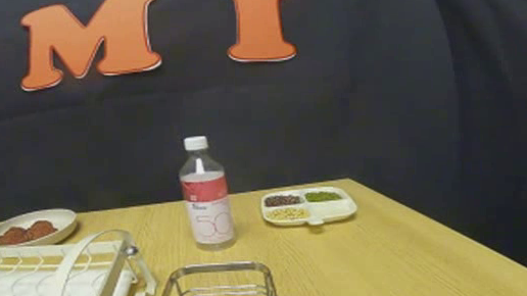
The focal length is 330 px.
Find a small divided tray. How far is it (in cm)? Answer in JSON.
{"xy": [309, 211], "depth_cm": 53.2}
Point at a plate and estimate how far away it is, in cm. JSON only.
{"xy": [59, 216], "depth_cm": 61.4}
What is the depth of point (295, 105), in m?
0.728
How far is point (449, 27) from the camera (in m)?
0.657
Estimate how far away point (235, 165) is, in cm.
75.4
